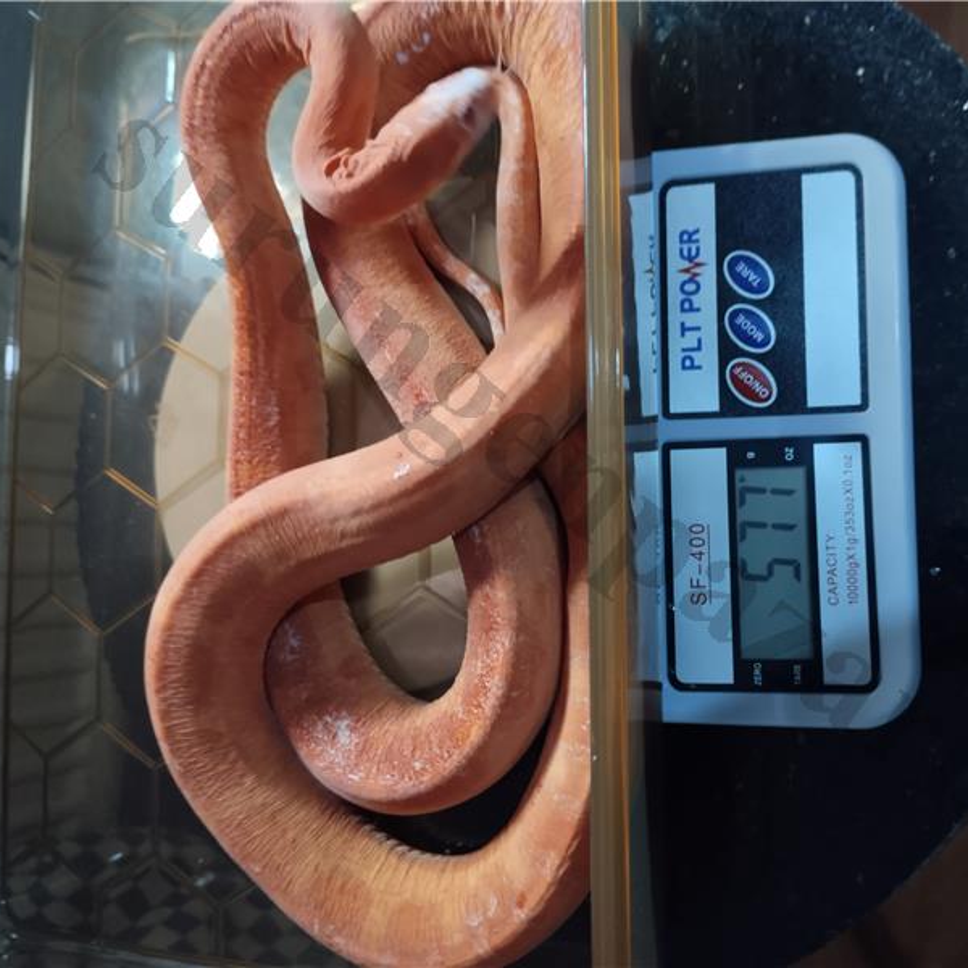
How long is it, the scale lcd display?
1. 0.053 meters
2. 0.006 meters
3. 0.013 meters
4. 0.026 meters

1. 0.053 meters

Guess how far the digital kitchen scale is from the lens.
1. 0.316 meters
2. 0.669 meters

1. 0.316 meters

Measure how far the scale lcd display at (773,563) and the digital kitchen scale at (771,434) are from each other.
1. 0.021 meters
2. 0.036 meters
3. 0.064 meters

2. 0.036 meters

